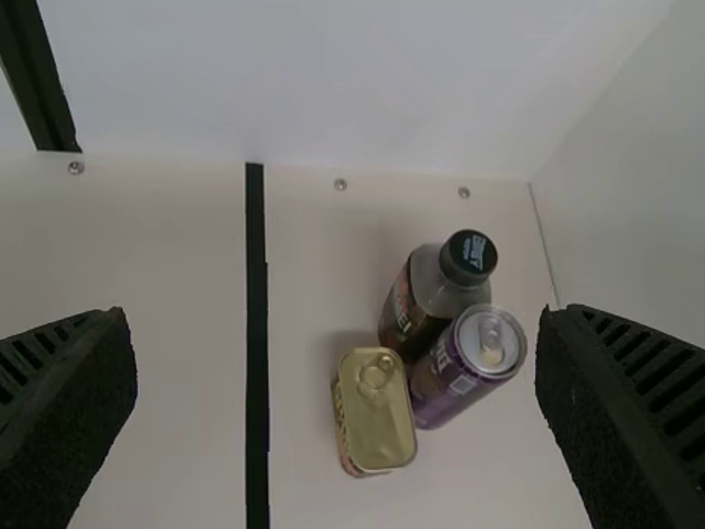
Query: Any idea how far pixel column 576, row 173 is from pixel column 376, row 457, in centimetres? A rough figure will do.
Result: Approximately 35 cm.
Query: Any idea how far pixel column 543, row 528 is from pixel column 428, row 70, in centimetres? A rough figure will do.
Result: Approximately 41 cm.
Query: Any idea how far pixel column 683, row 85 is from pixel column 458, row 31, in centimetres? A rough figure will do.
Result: Approximately 18 cm.
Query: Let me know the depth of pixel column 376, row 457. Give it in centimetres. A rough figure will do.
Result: 46 cm.
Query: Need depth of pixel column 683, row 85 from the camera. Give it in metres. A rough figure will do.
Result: 0.46 m.
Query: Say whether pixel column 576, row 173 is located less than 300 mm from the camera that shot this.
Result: No
